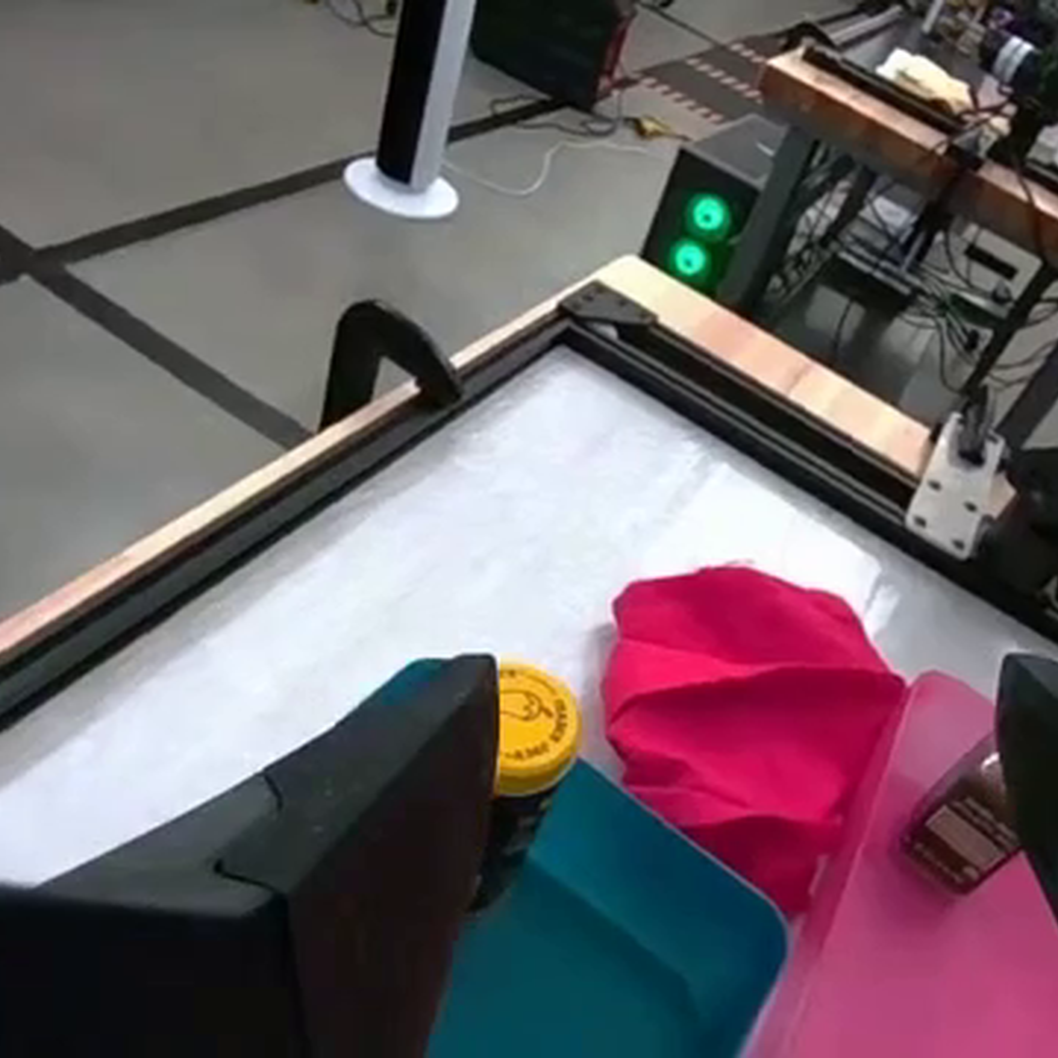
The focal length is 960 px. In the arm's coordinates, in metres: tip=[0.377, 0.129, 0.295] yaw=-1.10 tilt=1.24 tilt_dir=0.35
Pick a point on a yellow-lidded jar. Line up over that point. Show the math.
Yellow-lidded jar: at (536, 753)
Where the gripper would land: below the picture
Error right in the picture ~ 0.003 m
Error up in the picture ~ 0.129 m
Picture right, in the arm's axes = (cos(yaw), sin(yaw)) = (cos(-1.10), sin(-1.10)) = (0.454, -0.891)
Picture up, in the arm's axes = (-sin(yaw), cos(yaw)) = (0.891, 0.454)
Move = error right * picture right + error up * picture up = 0.003 * (0.454, -0.891) + 0.129 * (0.891, 0.454) = (0.116, 0.056) m
Target = tip + move = (0.377, 0.129) + (0.116, 0.056) = (0.493, 0.185) m
Distance to move = sqrt(0.116**2 + 0.056**2) = 0.129 m
Lined up before moving (within 0.02 m)? 0.129 >= 0.02, so no
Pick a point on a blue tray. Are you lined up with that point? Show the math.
Blue tray: at (621, 956)
Where the gripper would land: below the picture
Error right in the picture ~ 0.066 m
Error up in the picture ~ 0.119 m
Picture right, in the arm's axes = (cos(yaw), sin(yaw)) = (cos(-1.10), sin(-1.10)) = (0.454, -0.891)
Picture up, in the arm's axes = (-sin(yaw), cos(yaw)) = (0.891, 0.454)
Move = error right * picture right + error up * picture up = 0.066 * (0.454, -0.891) + 0.119 * (0.891, 0.454) = (0.136, -0.005) m
Target = tip + move = (0.377, 0.129) + (0.136, -0.005) = (0.513, 0.124) m
Distance to move = sqrt(0.136**2 + (-0.005)**2) = 0.136 m
Lined up (within 0.02 m)? 0.136 >= 0.02, so no
